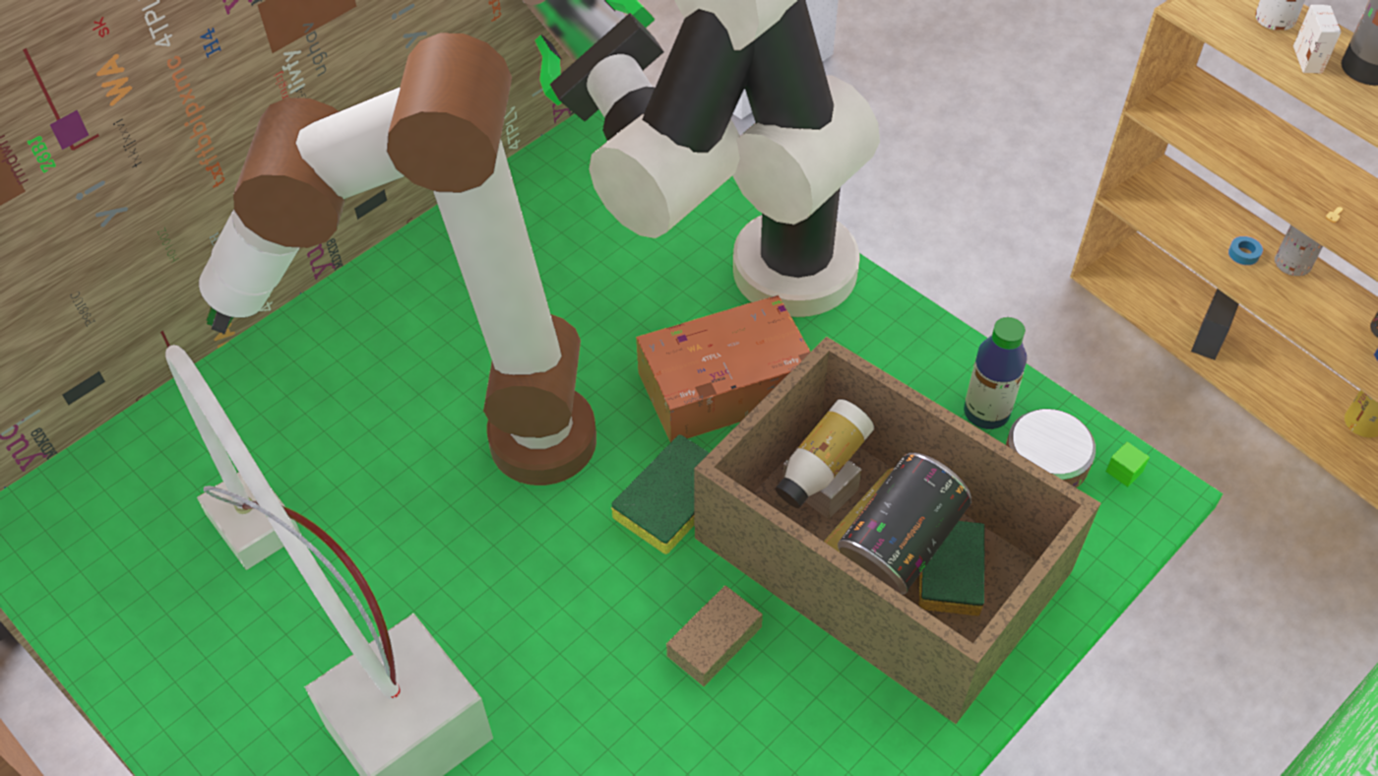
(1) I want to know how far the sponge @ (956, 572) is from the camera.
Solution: 1.3 meters
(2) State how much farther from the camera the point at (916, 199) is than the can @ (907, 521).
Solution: 1.7 meters
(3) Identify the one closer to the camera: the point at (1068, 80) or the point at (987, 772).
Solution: the point at (987, 772)
